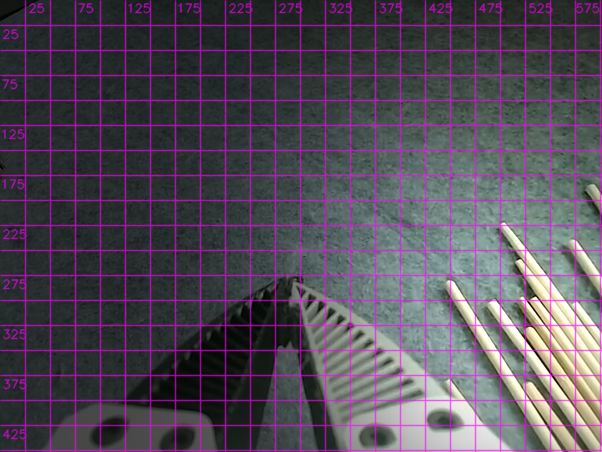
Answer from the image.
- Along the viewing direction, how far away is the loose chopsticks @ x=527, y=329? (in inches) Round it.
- roughly 9 in
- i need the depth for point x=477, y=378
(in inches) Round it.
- roughly 8 in
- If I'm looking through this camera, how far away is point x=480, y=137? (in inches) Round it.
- roughly 11 in
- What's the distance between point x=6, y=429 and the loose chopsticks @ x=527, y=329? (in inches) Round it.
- roughly 10 in
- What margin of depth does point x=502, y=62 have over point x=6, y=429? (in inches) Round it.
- roughly 5 in
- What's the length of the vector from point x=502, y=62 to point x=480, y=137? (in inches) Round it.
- roughly 3 in
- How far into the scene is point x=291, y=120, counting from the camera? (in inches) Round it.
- roughly 11 in
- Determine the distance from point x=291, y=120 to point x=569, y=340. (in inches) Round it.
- roughly 8 in
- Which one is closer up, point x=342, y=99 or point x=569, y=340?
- point x=569, y=340
